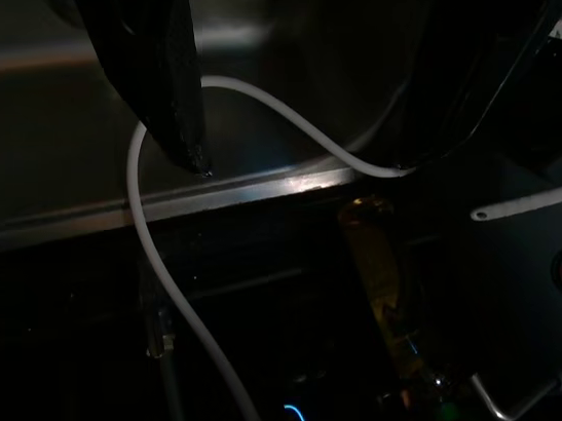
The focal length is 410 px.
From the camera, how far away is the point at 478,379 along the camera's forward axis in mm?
380

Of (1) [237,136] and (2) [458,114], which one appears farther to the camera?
(1) [237,136]

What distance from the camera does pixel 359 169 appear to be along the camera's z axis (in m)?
0.426

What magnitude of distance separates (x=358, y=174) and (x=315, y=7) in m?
0.186

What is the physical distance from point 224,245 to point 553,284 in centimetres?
33.2

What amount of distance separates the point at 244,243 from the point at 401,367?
228mm

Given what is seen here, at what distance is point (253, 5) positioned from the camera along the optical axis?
0.455m

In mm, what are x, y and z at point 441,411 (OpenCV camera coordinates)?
(170, 214, 428)

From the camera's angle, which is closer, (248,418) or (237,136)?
(248,418)

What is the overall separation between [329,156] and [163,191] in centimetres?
18.1

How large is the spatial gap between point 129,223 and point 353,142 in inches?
9.84

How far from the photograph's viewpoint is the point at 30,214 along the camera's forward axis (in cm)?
38.1

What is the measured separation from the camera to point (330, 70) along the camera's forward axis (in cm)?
43.6

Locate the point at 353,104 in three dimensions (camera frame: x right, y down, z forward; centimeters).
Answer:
(7.4, -10.9, 42.2)

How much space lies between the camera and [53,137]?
0.411 m

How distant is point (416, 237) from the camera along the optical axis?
0.488 m

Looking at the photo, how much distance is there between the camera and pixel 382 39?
36.8 cm

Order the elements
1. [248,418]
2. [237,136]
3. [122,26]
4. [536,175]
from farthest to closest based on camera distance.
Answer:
[237,136]
[536,175]
[248,418]
[122,26]

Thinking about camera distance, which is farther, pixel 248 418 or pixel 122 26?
pixel 248 418

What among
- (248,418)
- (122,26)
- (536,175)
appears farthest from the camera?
(536,175)

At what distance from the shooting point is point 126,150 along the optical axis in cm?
42.4

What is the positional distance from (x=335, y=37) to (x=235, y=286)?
304 millimetres

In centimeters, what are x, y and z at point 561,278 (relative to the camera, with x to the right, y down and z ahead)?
(23.7, 5.8, 34.6)
